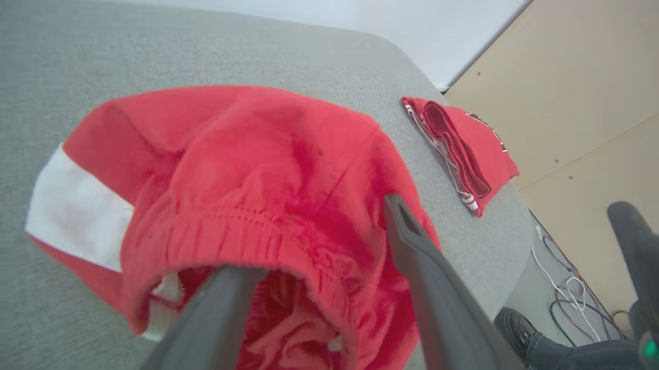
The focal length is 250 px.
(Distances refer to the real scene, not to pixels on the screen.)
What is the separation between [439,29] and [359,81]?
0.654 meters

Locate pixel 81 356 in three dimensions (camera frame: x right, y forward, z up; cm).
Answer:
(-11.4, 10.6, -7.4)

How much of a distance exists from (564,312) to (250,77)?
4.171 feet

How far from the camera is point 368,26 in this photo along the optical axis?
62.8 cm

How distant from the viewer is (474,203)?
0.987ft

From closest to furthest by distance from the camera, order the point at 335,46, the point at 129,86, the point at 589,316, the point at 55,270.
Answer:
1. the point at 55,270
2. the point at 129,86
3. the point at 335,46
4. the point at 589,316

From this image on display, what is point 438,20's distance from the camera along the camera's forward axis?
0.735 meters

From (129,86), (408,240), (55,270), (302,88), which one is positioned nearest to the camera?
(408,240)

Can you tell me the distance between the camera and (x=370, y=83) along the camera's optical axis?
0.356 meters

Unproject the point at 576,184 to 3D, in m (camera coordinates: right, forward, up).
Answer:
(1.037, 0.996, 0.048)

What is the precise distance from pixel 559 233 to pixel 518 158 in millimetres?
396

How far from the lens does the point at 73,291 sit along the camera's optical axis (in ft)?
0.375

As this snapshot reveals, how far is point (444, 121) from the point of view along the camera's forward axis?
307 millimetres

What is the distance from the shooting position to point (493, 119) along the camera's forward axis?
1108mm

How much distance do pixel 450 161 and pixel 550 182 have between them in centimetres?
110.4

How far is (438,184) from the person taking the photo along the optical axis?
0.996ft

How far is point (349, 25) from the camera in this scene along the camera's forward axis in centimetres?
59.7

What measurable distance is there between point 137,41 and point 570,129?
135.1 cm

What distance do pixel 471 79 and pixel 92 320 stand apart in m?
1.393

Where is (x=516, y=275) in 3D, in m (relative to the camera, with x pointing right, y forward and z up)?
(0.236, 0.305, -0.101)

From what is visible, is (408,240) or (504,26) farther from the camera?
(504,26)

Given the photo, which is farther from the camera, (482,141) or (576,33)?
(576,33)
